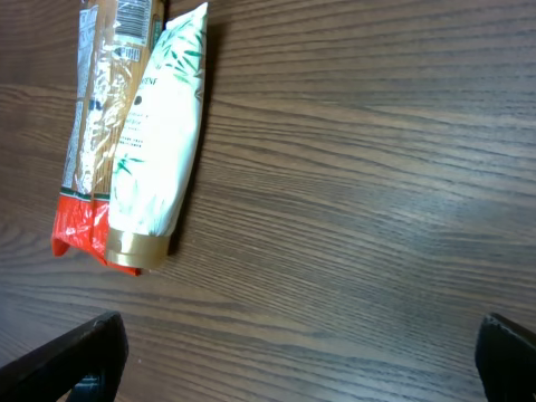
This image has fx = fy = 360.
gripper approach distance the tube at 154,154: 8 in
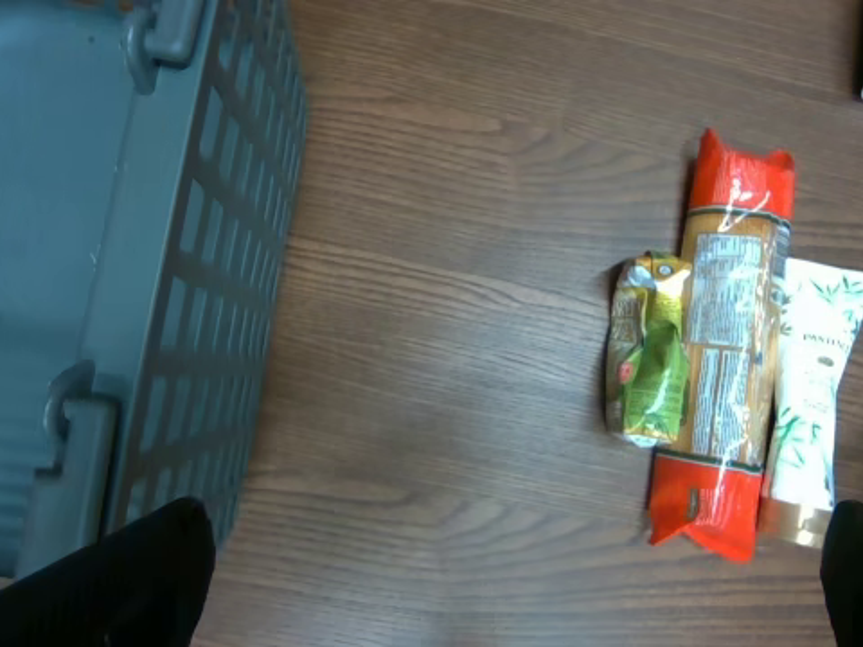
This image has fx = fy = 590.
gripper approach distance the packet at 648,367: 11 in
